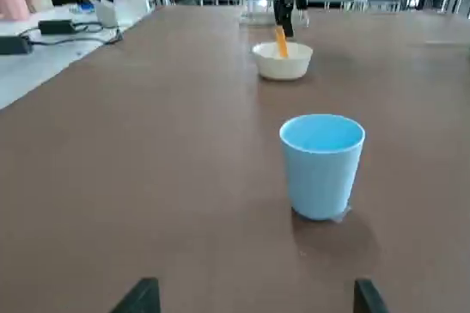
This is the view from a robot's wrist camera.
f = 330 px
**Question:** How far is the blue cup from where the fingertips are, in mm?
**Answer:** 196mm.

